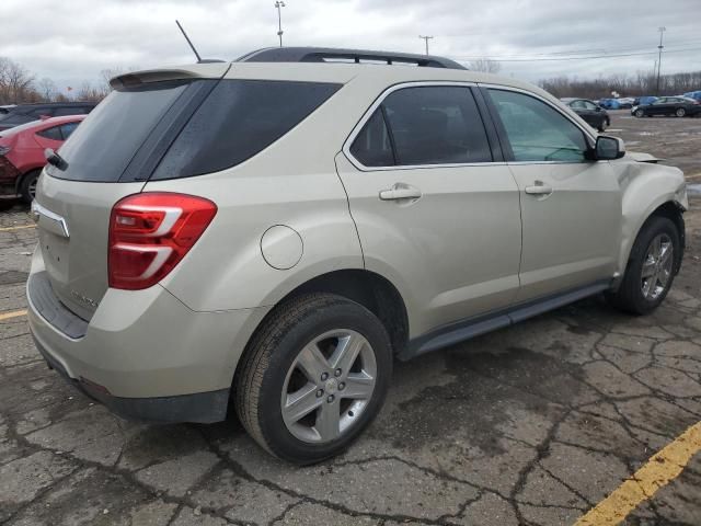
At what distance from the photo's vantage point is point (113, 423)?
9.89ft

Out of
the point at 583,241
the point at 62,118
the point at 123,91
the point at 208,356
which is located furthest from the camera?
the point at 62,118

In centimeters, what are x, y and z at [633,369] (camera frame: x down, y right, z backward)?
(66, 174, -360)

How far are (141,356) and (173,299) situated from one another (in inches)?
9.7

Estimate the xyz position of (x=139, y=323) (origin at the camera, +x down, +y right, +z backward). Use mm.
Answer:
(223, -772, -2146)

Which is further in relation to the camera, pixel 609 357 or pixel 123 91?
pixel 609 357

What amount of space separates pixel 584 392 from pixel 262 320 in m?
1.99

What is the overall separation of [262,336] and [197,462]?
77cm

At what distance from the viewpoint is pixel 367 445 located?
2.82 m

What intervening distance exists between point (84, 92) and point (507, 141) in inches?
2165

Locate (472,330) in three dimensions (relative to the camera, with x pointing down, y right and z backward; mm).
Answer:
(370, 671, -3223)

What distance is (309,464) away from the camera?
2.64 meters

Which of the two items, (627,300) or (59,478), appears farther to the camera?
(627,300)

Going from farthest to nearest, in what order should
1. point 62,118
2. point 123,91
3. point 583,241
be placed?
point 62,118
point 583,241
point 123,91

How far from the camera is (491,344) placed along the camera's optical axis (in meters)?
3.96

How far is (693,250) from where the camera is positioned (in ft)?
20.8

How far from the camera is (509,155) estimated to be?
332cm

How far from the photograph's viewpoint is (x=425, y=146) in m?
2.95

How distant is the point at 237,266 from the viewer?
7.33 ft

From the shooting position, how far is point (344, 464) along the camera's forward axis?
2684mm

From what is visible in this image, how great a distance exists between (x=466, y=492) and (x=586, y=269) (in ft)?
6.29

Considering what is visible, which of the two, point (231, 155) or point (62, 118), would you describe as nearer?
point (231, 155)

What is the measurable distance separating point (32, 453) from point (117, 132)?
61.5 inches
